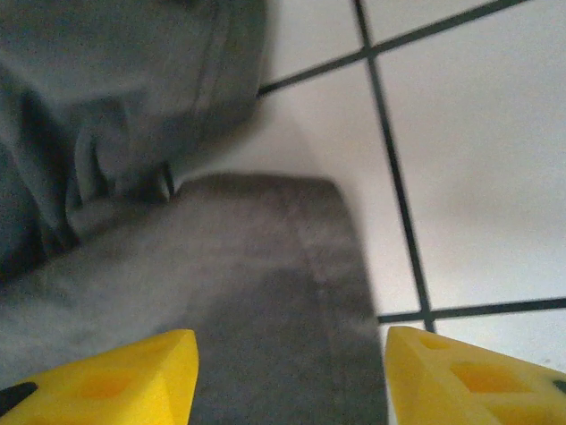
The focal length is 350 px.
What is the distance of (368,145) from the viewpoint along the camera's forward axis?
133 mm

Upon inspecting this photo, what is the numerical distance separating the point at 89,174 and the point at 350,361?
14.3cm

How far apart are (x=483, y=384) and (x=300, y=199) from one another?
0.085 m

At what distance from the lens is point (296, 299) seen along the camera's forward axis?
14.7cm

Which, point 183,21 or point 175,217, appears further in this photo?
point 175,217

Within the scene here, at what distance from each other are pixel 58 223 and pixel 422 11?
0.189 meters

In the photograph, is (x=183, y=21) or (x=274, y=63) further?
(x=274, y=63)

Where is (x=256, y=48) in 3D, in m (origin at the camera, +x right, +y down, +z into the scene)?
(-0.010, -0.062, 0.133)

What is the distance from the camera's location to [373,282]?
0.139m

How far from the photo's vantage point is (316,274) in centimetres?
14.4

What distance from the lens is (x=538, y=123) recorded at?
0.113 m

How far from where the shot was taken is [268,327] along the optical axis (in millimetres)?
151

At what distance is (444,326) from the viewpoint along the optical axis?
0.431 feet

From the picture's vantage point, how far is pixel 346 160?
13.6 centimetres

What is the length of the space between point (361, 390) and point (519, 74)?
0.127 meters

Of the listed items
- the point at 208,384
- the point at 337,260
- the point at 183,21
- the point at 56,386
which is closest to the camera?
the point at 56,386

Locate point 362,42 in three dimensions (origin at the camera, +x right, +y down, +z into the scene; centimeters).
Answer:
(2.9, -6.2, 12.9)

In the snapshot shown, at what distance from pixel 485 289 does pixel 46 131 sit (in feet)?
0.643

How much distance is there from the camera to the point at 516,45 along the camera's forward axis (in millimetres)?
113

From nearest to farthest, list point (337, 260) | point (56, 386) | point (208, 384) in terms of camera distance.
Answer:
point (56, 386)
point (337, 260)
point (208, 384)

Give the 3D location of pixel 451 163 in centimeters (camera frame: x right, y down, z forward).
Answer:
(5.9, -1.7, 12.4)

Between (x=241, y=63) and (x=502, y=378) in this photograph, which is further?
(x=241, y=63)
